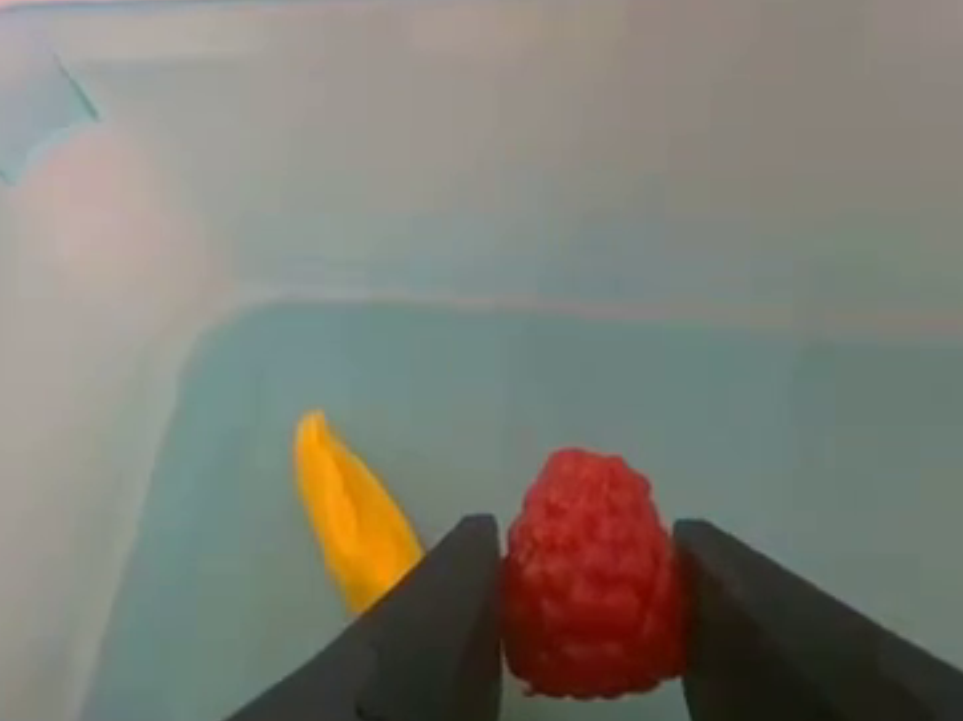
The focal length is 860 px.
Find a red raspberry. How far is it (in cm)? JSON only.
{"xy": [591, 599], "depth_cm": 9.2}
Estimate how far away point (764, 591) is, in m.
0.082
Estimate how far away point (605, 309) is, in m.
0.156
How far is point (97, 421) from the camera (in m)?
0.157
